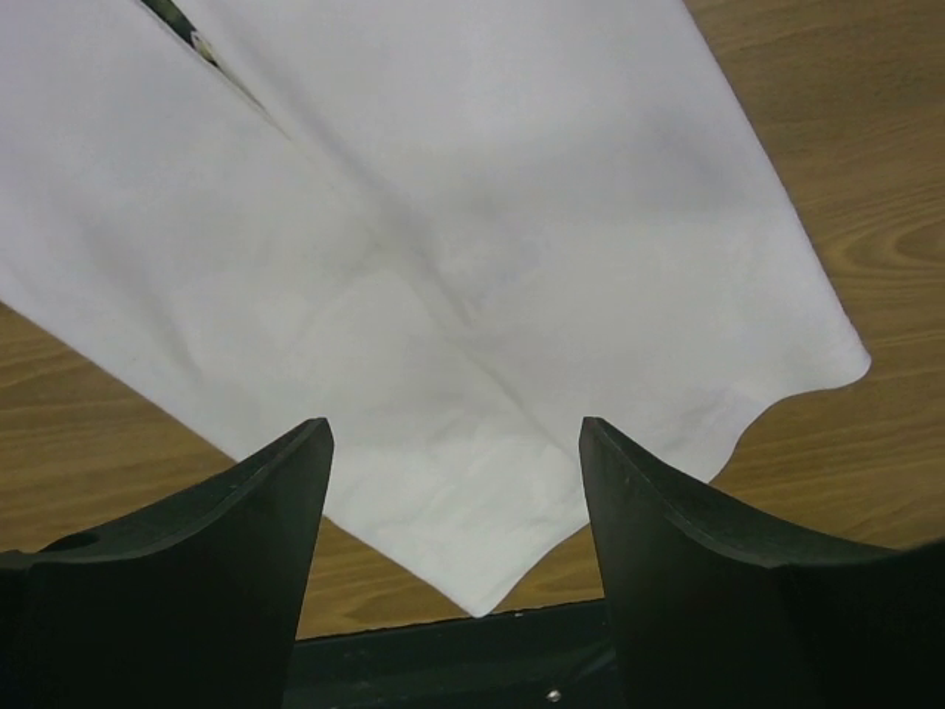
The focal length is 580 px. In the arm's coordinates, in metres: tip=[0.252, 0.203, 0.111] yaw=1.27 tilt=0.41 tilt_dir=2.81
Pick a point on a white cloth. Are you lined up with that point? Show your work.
White cloth: pixel (510, 222)
Spot straight below the gripper: (457, 302)
Error right in the image ≈ 0.020 m
Error up in the image ≈ 0.032 m
Image right, in the arm's axes = (cos(yaw), sin(yaw)) = (cos(1.27), sin(1.27)) = (0.296, 0.955)
Image up, in the arm's axes = (-sin(yaw), cos(yaw)) = (-0.955, 0.296)
Move = error right × image right + error up × image up = 0.020 × (0.296, 0.955) + 0.032 × (-0.955, 0.296) = (-0.025, 0.029) m
Goal = tip + move = (0.252, 0.203) + (-0.025, 0.029) = (0.227, 0.232) m
Distance to move = √((-0.025)² + 0.029²) = 0.038 m
Lined up (within 0.02 m)? 0.038 ≥ 0.02, so no
